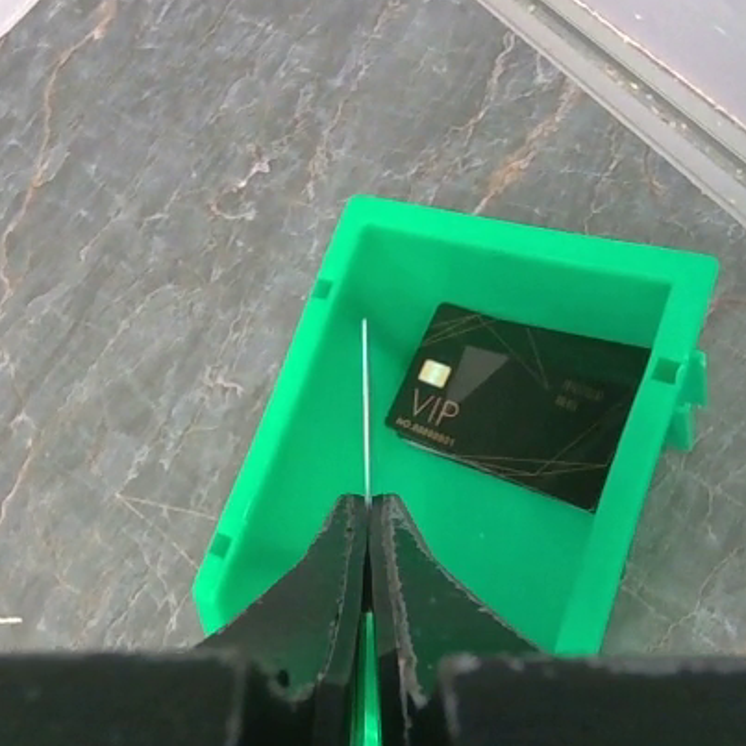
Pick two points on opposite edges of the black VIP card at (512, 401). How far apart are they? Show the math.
True span ≈ 5.7 cm
Edges: (488, 473), (539, 326)
Span in pixels = √((539 - 488)² + (473 - 326)²) = 156 px
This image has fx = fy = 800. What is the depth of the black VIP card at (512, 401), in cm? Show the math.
Distance from the camera = focal length · true span / span in pixels = 800 · 5.7 / 156 = 29.2 cm
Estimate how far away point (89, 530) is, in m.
0.369
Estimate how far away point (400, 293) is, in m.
0.291
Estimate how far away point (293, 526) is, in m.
0.270
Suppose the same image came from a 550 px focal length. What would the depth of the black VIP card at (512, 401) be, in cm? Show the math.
Distance from the camera = focal length · true span / span in pixels = 550 · 5.7 / 156 = 20.1 cm
